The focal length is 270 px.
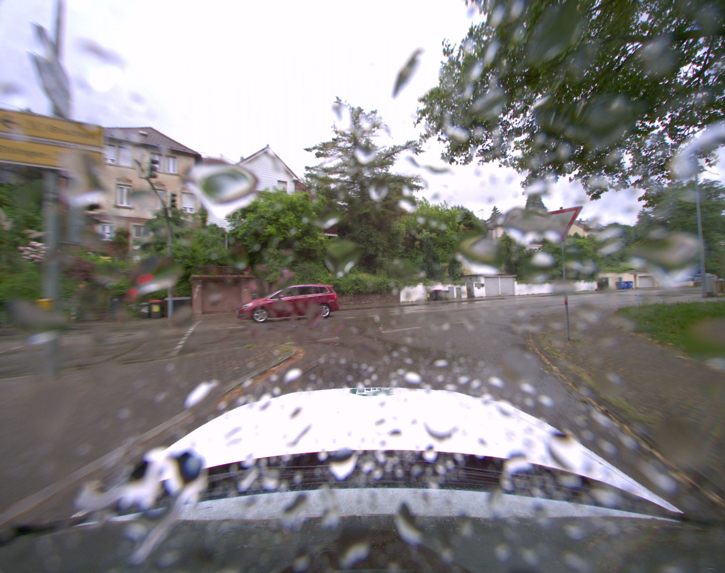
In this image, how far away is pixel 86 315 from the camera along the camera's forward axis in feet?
49.2

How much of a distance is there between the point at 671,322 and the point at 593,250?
44.5 m

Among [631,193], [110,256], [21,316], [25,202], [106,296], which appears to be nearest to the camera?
[25,202]

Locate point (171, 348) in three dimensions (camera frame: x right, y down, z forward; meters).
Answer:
(-4.90, 1.57, 6.79)

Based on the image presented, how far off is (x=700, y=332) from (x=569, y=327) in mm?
2444

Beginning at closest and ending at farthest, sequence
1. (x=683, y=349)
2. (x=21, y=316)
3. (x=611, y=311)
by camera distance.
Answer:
(x=683, y=349)
(x=611, y=311)
(x=21, y=316)

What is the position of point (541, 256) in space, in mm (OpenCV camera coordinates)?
(22314, -3552, 34883)

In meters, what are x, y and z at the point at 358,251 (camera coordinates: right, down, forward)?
(-0.95, -3.30, 26.97)

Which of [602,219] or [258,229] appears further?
[258,229]

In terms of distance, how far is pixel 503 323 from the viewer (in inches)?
379

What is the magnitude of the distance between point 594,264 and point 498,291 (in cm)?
2019

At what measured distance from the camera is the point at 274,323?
1137cm

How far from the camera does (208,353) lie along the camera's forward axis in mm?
5898

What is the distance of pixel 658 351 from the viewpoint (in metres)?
5.30

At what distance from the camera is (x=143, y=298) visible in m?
16.2

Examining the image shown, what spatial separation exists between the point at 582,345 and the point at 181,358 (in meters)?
8.55

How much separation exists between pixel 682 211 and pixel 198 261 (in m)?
91.7

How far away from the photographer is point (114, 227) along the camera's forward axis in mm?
21398

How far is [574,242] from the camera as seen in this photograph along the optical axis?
42597mm

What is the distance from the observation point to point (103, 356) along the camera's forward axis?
614 centimetres

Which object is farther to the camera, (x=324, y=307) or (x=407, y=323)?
(x=324, y=307)

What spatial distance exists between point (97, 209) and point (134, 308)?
14.4 meters

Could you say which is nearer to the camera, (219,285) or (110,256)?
(219,285)
